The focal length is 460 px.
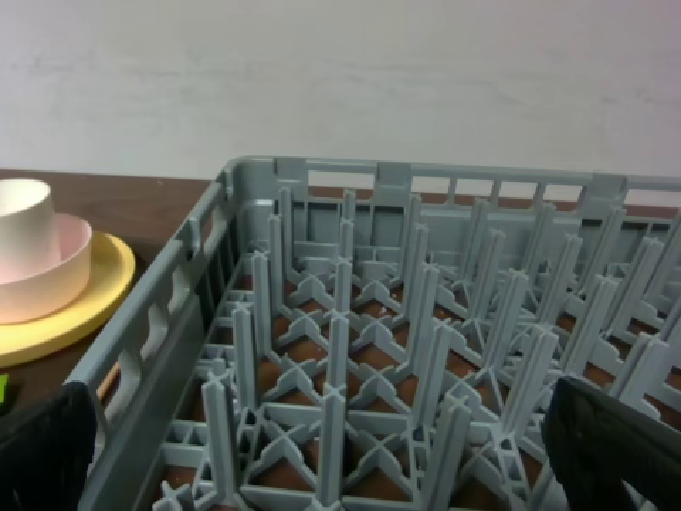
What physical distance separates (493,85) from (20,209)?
0.494 meters

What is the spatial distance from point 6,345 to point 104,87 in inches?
14.62

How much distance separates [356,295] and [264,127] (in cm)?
28.6

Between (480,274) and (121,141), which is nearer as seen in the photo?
(480,274)

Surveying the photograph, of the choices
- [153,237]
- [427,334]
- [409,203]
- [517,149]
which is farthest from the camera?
[517,149]

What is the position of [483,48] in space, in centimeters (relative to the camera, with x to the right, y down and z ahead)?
(15.8, -22.9, 51.8)

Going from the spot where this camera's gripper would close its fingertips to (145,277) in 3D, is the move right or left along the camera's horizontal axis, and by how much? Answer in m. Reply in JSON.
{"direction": "left", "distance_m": 0.103}

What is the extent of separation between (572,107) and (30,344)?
23.25 inches

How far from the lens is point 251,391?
0.273 m

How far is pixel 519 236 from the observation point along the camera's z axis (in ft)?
1.368

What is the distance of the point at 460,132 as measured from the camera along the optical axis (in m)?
0.565

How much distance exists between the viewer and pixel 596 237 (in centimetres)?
41.7

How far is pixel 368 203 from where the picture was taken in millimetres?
426

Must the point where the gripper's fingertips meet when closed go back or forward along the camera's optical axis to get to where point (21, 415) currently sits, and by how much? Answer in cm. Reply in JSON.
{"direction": "back", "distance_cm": 2.2}

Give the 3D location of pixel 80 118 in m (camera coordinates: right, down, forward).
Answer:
(-0.344, -0.181, 0.584)

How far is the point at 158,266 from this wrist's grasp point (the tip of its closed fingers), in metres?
0.196

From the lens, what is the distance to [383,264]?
42.7cm

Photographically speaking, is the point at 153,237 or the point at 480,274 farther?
the point at 153,237

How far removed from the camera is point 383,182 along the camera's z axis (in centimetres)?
42.1

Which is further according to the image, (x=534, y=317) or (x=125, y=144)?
(x=125, y=144)

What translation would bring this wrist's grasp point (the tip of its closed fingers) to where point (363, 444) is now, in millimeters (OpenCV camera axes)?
(19, 74, 170)

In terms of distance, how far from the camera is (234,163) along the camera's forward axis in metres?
0.401

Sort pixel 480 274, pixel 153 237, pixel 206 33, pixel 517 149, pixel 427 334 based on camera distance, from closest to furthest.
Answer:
pixel 427 334 → pixel 480 274 → pixel 153 237 → pixel 206 33 → pixel 517 149

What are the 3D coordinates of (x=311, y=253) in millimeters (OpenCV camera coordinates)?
(-27, -2, 425)

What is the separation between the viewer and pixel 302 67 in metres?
0.538

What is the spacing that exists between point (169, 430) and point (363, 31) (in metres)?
0.452

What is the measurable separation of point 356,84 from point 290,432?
1.369 feet
